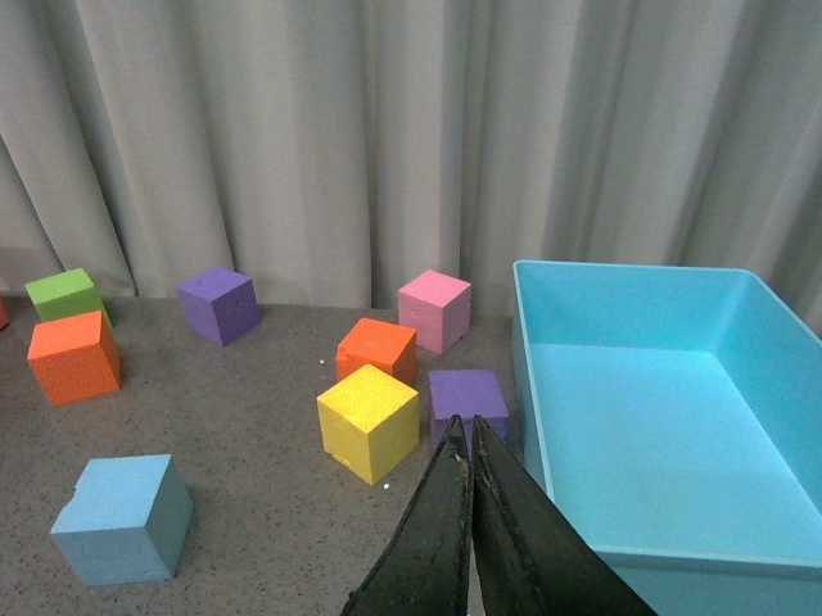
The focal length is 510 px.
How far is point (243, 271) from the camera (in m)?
0.65
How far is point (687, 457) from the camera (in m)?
0.43
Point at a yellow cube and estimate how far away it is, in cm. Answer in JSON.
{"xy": [369, 411], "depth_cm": 39.7}
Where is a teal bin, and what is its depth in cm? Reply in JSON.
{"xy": [669, 381], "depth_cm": 52.0}
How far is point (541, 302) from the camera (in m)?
0.55
